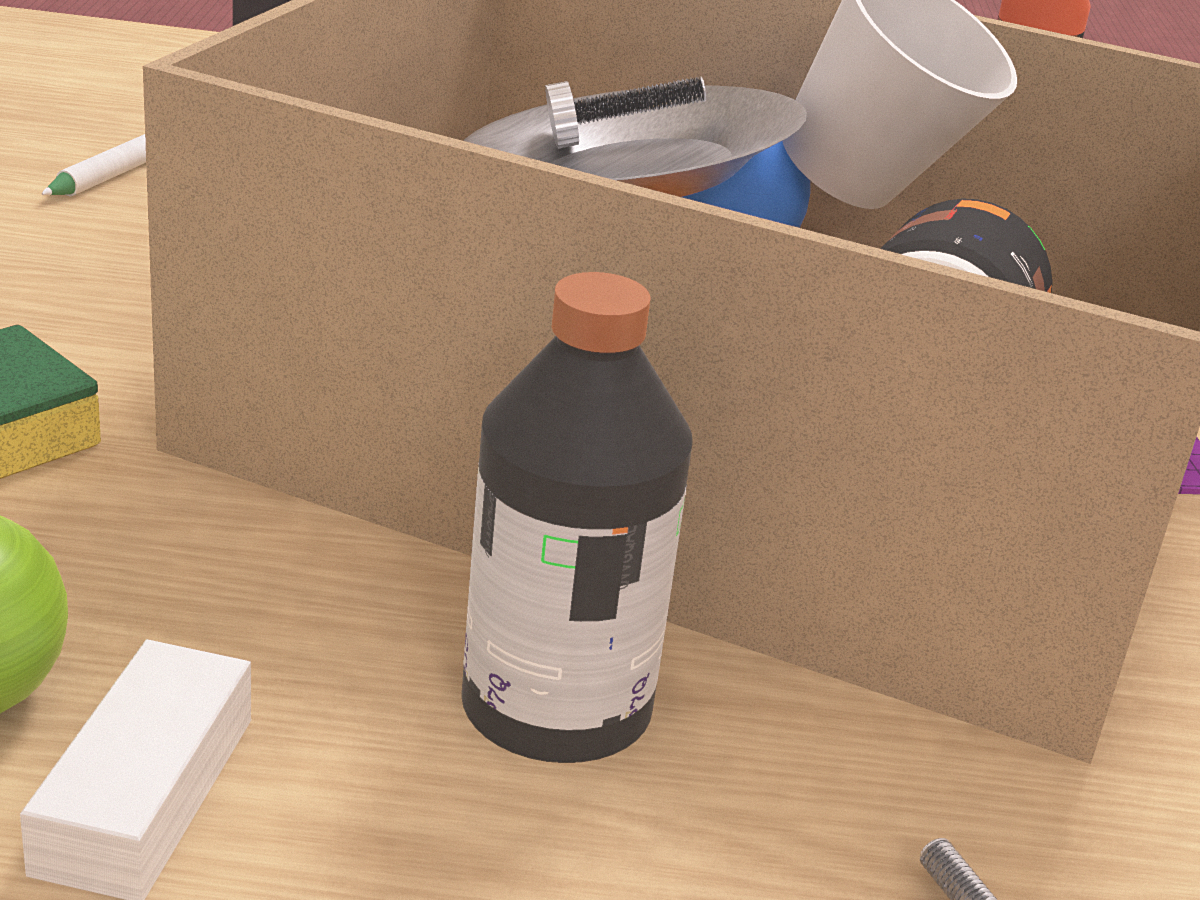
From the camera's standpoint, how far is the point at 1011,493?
592 millimetres

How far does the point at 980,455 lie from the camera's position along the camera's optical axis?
59.0 centimetres

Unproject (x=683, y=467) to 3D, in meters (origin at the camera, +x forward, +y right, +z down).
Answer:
(0.561, 0.027, 0.006)

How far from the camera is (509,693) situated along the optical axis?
590 mm

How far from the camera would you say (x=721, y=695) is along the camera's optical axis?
64.0 centimetres

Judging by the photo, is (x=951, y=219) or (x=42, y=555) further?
(x=951, y=219)

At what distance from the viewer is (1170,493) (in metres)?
0.569

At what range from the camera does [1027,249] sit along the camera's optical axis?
27.72 inches

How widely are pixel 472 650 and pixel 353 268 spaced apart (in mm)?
158

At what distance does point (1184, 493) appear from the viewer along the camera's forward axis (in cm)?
79.9

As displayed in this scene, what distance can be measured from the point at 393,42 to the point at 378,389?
219 mm

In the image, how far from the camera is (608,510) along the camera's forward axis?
21.54 inches

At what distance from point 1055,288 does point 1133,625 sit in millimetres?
303

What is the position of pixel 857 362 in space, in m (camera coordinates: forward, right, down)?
(0.593, 0.088, -0.030)

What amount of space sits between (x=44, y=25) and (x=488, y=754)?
30.74 inches

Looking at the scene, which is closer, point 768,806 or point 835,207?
point 768,806
